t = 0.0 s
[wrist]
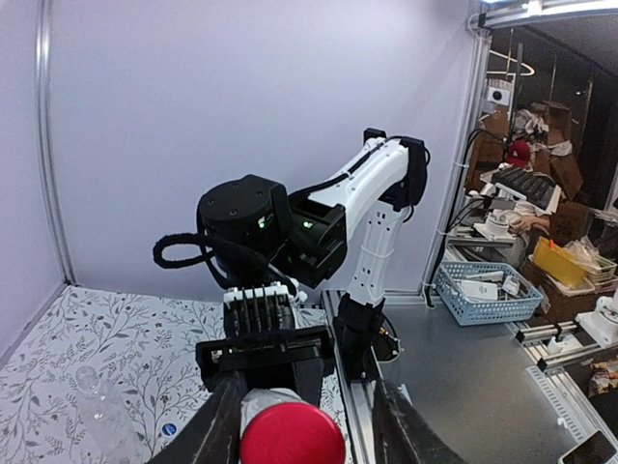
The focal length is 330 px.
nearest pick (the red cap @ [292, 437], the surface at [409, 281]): the red cap @ [292, 437]
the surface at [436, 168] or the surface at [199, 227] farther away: the surface at [436, 168]
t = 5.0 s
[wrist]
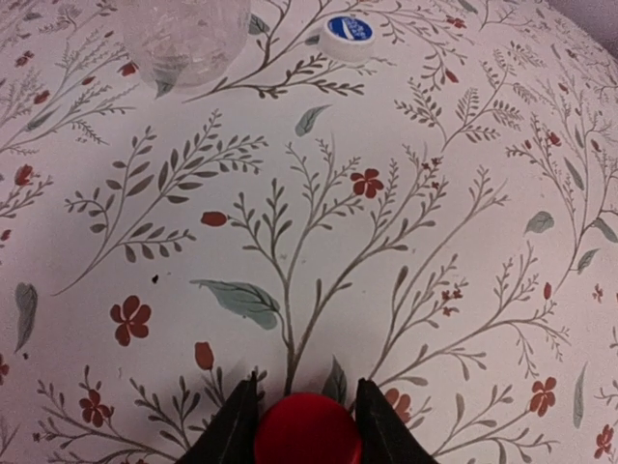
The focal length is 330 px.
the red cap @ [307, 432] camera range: 8.1 cm
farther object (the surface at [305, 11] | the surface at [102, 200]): the surface at [305, 11]
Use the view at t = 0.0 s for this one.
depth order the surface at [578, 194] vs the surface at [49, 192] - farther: the surface at [578, 194]
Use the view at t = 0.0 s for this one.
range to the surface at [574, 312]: 116.6 cm
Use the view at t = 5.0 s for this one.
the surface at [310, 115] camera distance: 14.3 cm
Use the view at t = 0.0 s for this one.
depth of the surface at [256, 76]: 63.6 cm
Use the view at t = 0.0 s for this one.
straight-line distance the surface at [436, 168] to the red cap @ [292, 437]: 76.5 cm
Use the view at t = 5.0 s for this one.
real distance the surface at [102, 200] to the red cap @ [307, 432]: 11.3 cm
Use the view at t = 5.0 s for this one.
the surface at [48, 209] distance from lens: 11.1 cm
